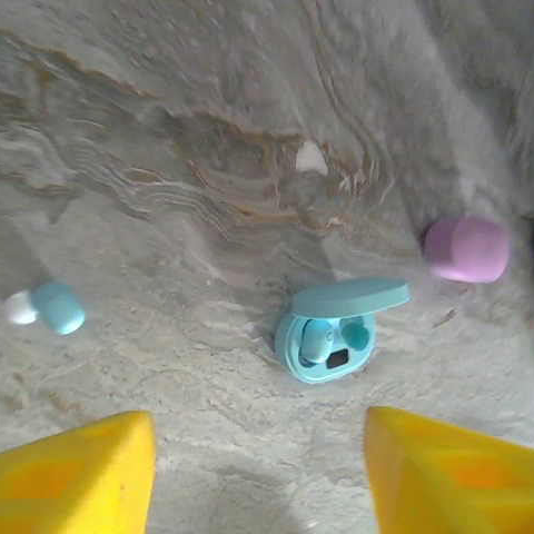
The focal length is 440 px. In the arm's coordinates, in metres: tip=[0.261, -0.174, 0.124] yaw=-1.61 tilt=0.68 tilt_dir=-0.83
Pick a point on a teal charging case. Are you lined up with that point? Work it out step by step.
Teal charging case: pixel (332, 339)
Spot straight below the gripper: (126, 350)
Gap right in the picture ≈ 0.094 m
Gap up in the picture ≈ 0.001 m
Picture right, in the arm's axes = (cos(yaw), sin(yaw)) = (cos(-1.61), sin(-1.61)) = (-0.039, -0.999)
Picture up, in the arm's axes = (-sin(yaw), cos(yaw)) = (0.999, -0.039)
Move = gap right × picture right + gap up × picture up = 0.094 × (-0.039, -0.999) + 0.001 × (0.999, -0.039) = (-0.003, -0.094) m
New position = tip + move = (0.261, -0.174) + (-0.003, -0.094) = (0.258, -0.268) m
Length of the move = √((-0.003)² + (-0.094)²) = 0.094 m
Lined up (within 0.02 m)? 0.094 ≥ 0.02, so no
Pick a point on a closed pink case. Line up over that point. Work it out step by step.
Closed pink case: pixel (465, 248)
Spot straight below the gripper: (126, 350)
Gap right in the picture ≈ 0.196 m
Gap up in the picture ≈ 0.049 m
Picture right, in the arm's axes = (cos(yaw), sin(yaw)) = (cos(-1.61), sin(-1.61)) = (-0.039, -0.999)
Picture up, in the arm's axes = (-sin(yaw), cos(yaw)) = (0.999, -0.039)
Move = gap right × picture right + gap up × picture up = 0.196 × (-0.039, -0.999) + 0.049 × (0.999, -0.039) = (0.041, -0.198) m
New position = tip + move = (0.261, -0.174) + (0.041, -0.198) = (0.302, -0.372) m
Length of the move = √(0.041² + (-0.198)²) = 0.202 m
Lined up to begin with (within 0.02 m)? 0.202 ≥ 0.02, so no
